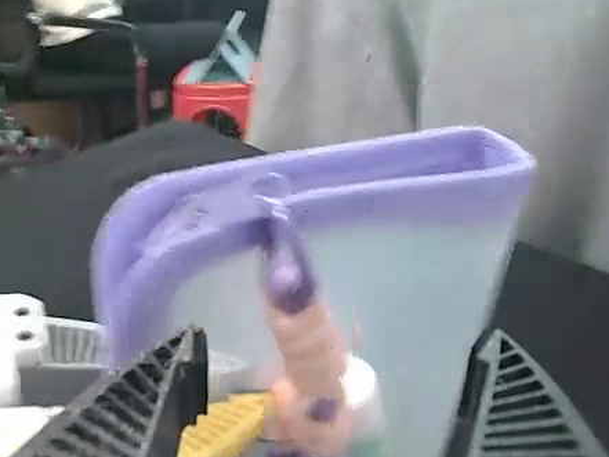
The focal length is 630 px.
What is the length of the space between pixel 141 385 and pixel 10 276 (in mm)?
410

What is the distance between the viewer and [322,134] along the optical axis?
675 millimetres

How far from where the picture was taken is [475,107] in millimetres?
557

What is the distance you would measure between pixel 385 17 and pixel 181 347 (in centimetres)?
53.7

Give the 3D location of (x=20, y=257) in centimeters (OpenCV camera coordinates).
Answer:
(-22.8, 2.3, 48.9)

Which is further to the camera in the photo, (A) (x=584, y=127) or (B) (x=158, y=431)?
(A) (x=584, y=127)

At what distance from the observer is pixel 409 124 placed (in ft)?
2.030

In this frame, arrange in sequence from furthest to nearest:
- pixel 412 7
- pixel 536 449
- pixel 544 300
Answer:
pixel 412 7, pixel 544 300, pixel 536 449

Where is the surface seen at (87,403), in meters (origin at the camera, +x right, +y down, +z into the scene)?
(-0.036, 0.029, 0.101)

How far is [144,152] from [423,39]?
0.953ft

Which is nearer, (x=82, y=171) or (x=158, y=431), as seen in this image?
(x=158, y=431)

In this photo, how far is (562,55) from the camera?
1.653ft

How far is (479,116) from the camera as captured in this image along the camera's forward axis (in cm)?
55.7

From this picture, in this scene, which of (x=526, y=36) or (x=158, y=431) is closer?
(x=158, y=431)

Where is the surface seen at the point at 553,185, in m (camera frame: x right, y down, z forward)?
(0.206, -0.036, 0.541)

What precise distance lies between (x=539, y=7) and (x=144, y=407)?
0.495 metres

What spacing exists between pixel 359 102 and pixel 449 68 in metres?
0.103

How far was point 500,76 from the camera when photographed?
0.536 meters

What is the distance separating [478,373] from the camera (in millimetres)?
110

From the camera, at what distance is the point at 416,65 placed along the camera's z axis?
602mm

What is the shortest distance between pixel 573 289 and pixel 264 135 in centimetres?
38.3

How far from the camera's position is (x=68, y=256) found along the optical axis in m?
0.486

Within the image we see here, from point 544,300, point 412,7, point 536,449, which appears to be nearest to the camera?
point 536,449
